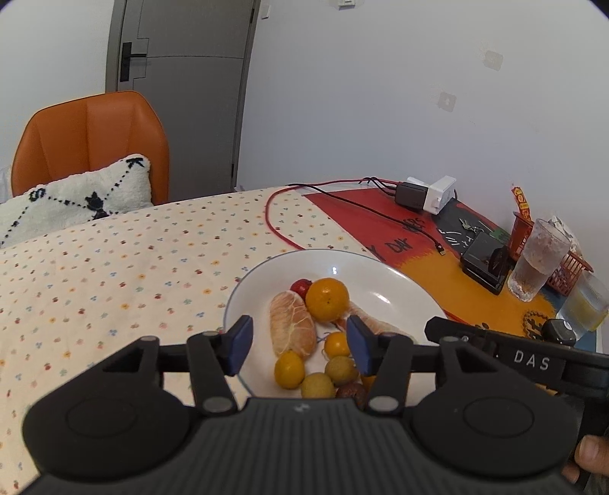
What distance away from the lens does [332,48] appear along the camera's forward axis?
3.109 feet

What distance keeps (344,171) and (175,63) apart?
1200 millimetres

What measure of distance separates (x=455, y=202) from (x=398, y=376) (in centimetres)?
73.5

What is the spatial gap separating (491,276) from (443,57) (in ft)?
2.21

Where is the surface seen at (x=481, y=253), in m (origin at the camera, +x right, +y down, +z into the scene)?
(0.310, -0.002, 0.418)

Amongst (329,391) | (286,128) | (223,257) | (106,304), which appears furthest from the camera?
(286,128)

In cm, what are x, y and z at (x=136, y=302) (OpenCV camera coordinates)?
(-16.6, 4.8, 24.9)

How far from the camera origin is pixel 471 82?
1.879 ft

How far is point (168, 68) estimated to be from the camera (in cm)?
124.1

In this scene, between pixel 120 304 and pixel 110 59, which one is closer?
pixel 120 304

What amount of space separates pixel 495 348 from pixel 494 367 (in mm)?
67

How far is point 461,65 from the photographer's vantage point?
574 mm

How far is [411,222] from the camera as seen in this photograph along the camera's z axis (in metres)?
0.51

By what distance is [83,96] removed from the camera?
40.58 inches

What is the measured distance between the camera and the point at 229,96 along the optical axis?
1577 millimetres

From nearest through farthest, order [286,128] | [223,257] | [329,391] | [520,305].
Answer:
[329,391] → [223,257] → [520,305] → [286,128]

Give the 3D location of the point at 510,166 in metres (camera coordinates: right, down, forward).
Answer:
(0.549, -0.232, 0.566)

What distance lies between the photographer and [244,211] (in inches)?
16.74

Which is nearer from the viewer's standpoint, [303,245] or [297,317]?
[297,317]

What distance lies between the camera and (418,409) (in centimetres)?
5.5

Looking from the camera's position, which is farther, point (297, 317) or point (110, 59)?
point (110, 59)

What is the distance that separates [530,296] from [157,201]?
0.89 m

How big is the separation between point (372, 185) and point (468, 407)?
2.058 ft
